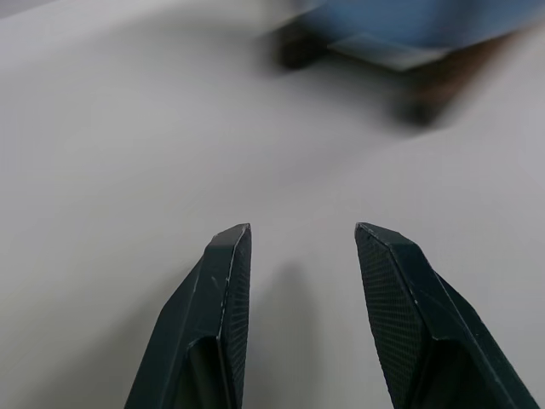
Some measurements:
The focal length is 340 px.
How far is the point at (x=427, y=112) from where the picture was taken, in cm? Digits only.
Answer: 17.5
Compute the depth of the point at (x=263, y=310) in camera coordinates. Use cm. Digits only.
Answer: 10.6
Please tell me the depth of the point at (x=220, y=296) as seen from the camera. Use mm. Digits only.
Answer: 66
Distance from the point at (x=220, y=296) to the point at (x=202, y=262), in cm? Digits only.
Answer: 1.2
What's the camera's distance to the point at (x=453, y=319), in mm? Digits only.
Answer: 62
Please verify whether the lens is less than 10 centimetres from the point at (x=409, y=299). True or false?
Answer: True
